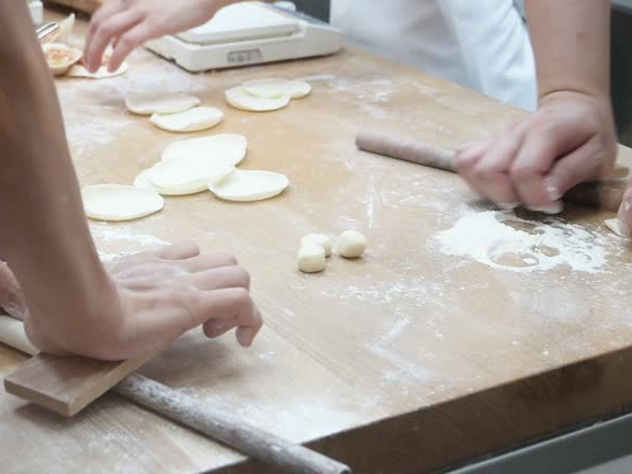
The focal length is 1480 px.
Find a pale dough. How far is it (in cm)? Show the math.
Location: (188, 173)
Opposite edges: (148, 179), (233, 169)
Apparent size = √((233 - 148)² + (179 - 169)²) = 86 px
Actual size ≈ 8.6 cm
Distance = focal length · actual size / apparent size = 1480 · 8.6 / 86 = 148.0 cm
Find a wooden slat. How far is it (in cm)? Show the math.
Location: (67, 381)
Opposite edges: (6, 388), (150, 358)
Apparent size = √((150 - 6)² + (388 - 358)²) = 147 px
Actual size ≈ 11.2 cm
Distance = focal length · actual size / apparent size = 1480 · 11.2 / 147 = 112.8 cm
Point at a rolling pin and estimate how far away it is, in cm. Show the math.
Location: (447, 161)
Opposite edges: (357, 139), (622, 196)
Apparent size = √((622 - 357)² + (196 - 139)²) = 271 px
Actual size ≈ 28.0 cm
Distance = focal length · actual size / apparent size = 1480 · 28.0 / 271 = 152.9 cm
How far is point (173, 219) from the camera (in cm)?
142.4
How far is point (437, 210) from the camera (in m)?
1.431
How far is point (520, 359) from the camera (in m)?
1.175
